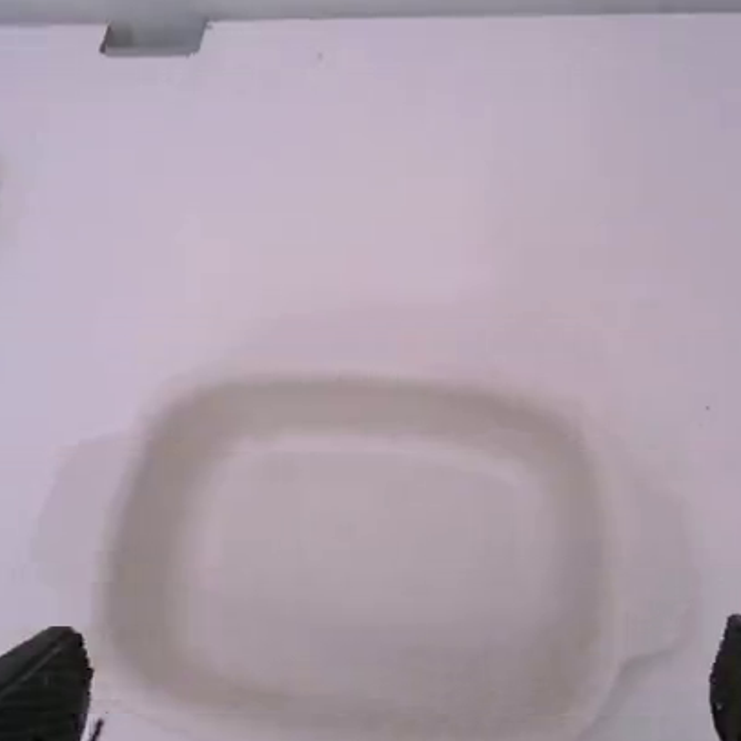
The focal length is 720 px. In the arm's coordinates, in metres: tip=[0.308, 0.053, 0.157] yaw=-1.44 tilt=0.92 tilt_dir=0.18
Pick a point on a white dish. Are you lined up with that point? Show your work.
White dish: pixel (363, 567)
Spot straight below the gripper: (442, 724)
Offset right in the picture ≈ -0.031 m
Offset up in the picture ≈ 0.060 m
Picture right, in the arm's axes = (cos(yaw), sin(yaw)) = (cos(-1.44), sin(-1.44)) = (0.130, -0.991)
Picture up, in the arm's axes = (-sin(yaw), cos(yaw)) = (0.991, 0.130)
Move = offset right · picture right + offset up · picture up = -0.031 · (0.130, -0.991) + 0.060 · (0.991, 0.130) = (0.055, 0.039) m
Goal = tip + move = (0.308, 0.053) + (0.055, 0.039) = (0.363, 0.092) m
Length of the move = √(0.055² + 0.039²) = 0.067 m
Lined up (within 0.02 m)? 0.067 ≥ 0.02, so no
